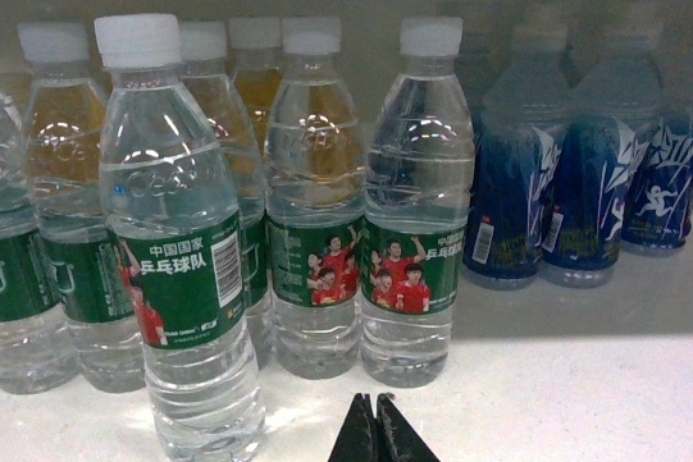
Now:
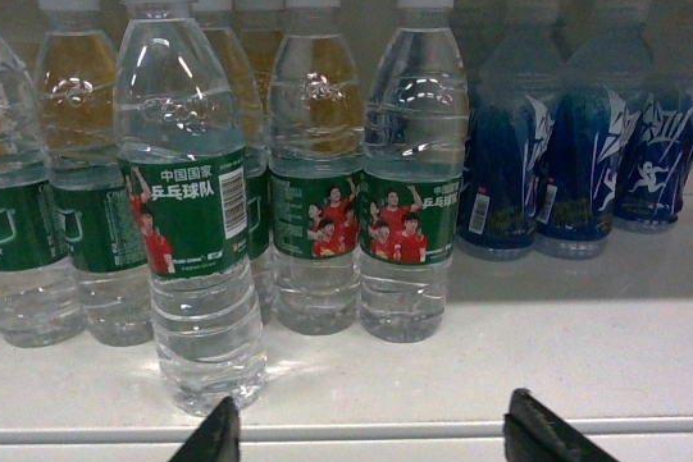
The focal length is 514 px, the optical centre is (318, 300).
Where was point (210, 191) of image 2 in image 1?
[202, 263]
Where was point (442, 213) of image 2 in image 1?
[446, 262]
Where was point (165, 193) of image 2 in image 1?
[155, 268]
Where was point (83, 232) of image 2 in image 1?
[75, 283]
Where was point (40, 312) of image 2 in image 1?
[33, 360]
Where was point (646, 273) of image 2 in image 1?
[653, 304]
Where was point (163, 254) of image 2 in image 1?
[154, 326]
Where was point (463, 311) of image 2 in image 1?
[467, 350]
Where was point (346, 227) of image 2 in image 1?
[347, 274]
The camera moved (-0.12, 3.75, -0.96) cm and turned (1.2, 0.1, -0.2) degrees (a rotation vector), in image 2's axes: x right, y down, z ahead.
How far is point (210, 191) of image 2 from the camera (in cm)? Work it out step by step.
Same point in image 1: (202, 263)
Lens distortion: small
With the camera's turn undone = (202, 263) rotated by (-1.2, -0.1, 0.2) degrees = (201, 273)
Parallax in y = 273 − 191 = 82 px
Pixels from centre = 273 − 300 = -27 px
Depth = (focal length × move down − pixels from centre × move ahead) / parallax = (514 × 3.75 − (-27) × (-0.96)) / 82 = (1927.5 − 25.92) / 82 = 1901.58 / 82 = 23.2 cm
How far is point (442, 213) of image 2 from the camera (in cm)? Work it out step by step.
Same point in image 1: (446, 262)
Lens distortion: small
With the camera's turn undone = (446, 262) rotated by (-1.2, -0.1, 0.2) degrees = (445, 273)
Parallax in y = 273 − 213 = 60 px
Pixels from centre = 273 − 300 = -27 px
Depth = (focal length × move down − pixels from centre × move ahead) / parallax = (514 × 3.75 − (-27) × (-0.96)) / 60 = (1927.5 − 25.92) / 60 = 1901.58 / 60 = 31.7 cm
